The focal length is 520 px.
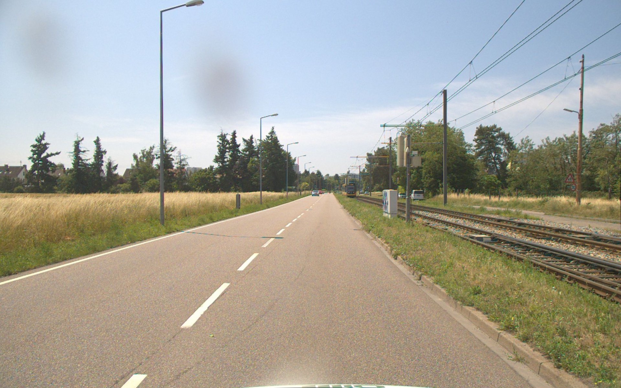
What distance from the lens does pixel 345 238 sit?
59.6 feet

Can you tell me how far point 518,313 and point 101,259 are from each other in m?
9.21

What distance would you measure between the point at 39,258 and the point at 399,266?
25.1 feet

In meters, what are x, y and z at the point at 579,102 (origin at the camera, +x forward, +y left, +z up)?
(40.41, -20.38, 6.49)

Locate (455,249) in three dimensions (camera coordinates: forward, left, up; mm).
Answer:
(11256, -3021, -1211)

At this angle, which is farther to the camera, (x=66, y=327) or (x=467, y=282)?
(x=467, y=282)

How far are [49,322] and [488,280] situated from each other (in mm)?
5896

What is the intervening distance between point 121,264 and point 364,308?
20.2 ft

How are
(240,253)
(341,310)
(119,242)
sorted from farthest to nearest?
(119,242)
(240,253)
(341,310)

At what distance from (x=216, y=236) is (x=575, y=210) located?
3030 centimetres

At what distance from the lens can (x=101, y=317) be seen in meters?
6.44

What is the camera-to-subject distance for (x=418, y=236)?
15010 mm

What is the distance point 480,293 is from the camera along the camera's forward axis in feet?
22.7

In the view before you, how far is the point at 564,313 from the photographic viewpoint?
5575 mm

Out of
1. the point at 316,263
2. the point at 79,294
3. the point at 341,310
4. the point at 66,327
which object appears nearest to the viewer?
the point at 66,327

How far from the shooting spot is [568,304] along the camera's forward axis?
6079 mm

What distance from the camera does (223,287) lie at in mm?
8396

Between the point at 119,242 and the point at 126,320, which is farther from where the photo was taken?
the point at 119,242

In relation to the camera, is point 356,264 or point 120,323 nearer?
point 120,323

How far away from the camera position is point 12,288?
8.14 meters

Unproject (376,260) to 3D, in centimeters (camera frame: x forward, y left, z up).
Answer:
(1219, -144, -154)

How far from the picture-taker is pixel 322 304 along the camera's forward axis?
23.9 feet

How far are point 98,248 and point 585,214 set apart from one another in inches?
1253
